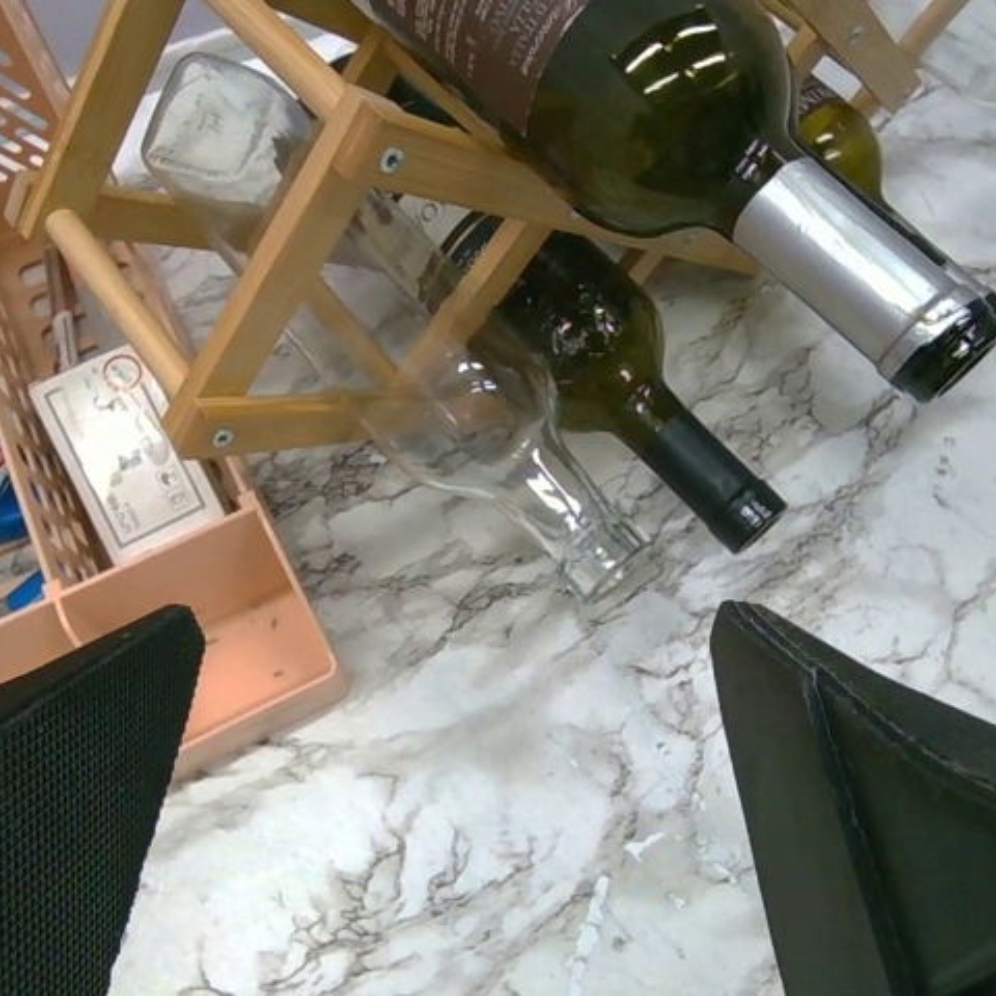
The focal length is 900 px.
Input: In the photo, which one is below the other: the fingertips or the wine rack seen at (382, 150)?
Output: The fingertips
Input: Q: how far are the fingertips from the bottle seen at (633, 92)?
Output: 16.1 cm
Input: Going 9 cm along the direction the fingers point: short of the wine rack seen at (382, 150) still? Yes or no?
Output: Yes
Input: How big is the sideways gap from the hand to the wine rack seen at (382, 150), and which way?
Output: 2.3 cm left
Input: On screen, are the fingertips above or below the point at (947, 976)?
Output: Above
